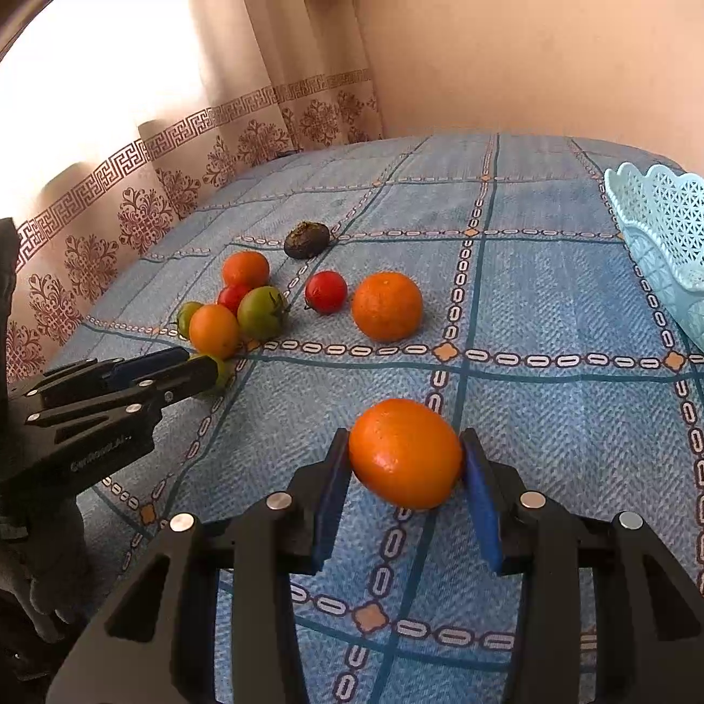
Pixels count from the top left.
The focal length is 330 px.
Input: Seen by the camera, which item is not farther right, the orange at (405, 453) or the green fruit at (264, 306)?
Output: the green fruit
Input: Does reaching the orange at (405, 453) with the camera take a longer move than reaching the green fruit at (264, 306)?
Output: no
Input: A gripper starting at the camera moves straight at a fixed speed. Which of the green fruit at (264, 306) or the orange at (405, 453) takes less time to reach?
Output: the orange
Input: Discarding the one that sits lower in the picture, which of the orange at (405, 453) or the green fruit at (264, 306) is kept?
Output: the green fruit
